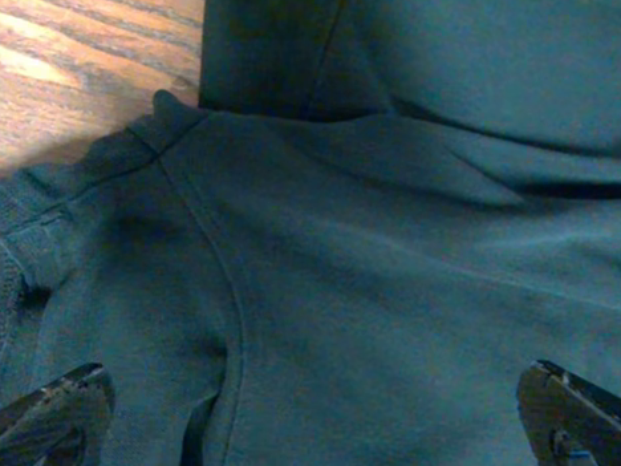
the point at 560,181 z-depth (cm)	21.7
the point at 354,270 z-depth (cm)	19.6
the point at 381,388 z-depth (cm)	20.1
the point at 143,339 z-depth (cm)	17.6
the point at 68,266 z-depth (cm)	17.1
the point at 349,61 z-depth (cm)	19.2
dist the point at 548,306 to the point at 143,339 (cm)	19.6
